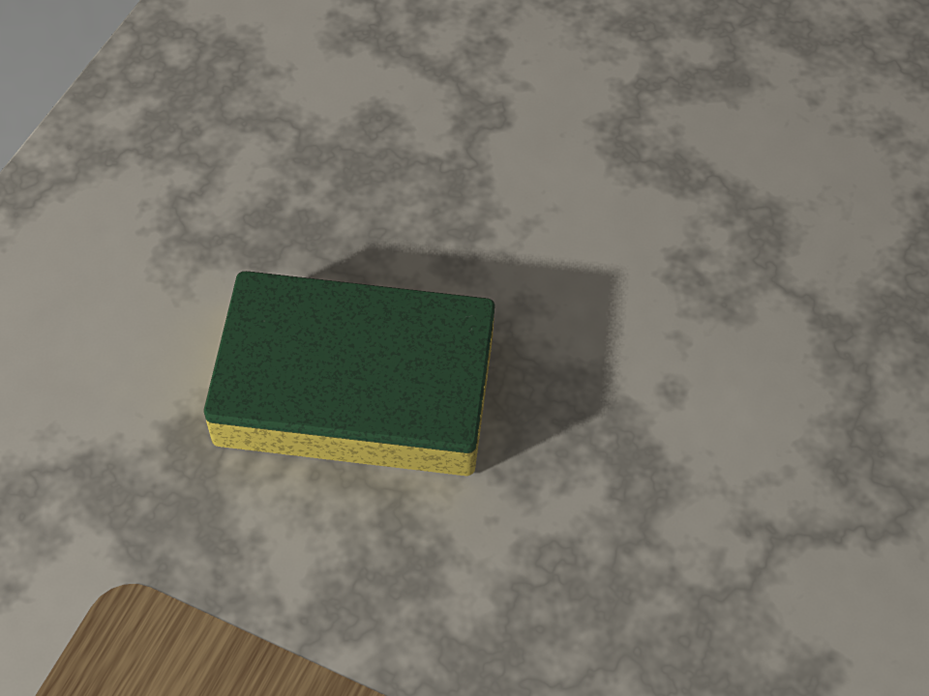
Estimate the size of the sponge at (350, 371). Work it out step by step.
Physical span ~ 9.9 cm
Endpoints: (216, 356), (485, 388)
Span in the image = sqrt((485 - 216)**2 + (388 - 356)**2) = 271 px
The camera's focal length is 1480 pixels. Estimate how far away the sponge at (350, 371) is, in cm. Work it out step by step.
Distance = focal length * physical span / span in the image = 1480 * 9.9 / 271 = 54.1 cm
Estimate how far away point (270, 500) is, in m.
0.541
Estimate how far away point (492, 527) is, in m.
0.537
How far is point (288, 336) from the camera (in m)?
0.547
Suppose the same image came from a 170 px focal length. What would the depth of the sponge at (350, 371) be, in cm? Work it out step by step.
Distance = focal length * physical span / span in the image = 170 * 9.9 / 271 = 6.2 cm
